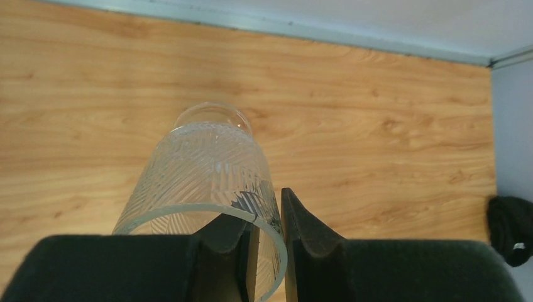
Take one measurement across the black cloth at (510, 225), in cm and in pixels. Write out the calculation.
Actual span ≈ 16.6 cm
Opposite edges: (510, 196), (510, 265)
Apparent span = 265 - 196 = 69 px
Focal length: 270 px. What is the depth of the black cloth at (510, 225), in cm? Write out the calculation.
Depth = focal length × actual span / apparent span = 270 × 16.6 / 69 = 65.0 cm
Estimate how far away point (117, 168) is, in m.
0.363
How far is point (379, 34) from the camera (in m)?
0.538
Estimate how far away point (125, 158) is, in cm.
36.7
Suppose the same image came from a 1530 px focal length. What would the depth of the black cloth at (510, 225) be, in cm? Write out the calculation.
Depth = focal length × actual span / apparent span = 1530 × 16.6 / 69 = 368.1 cm
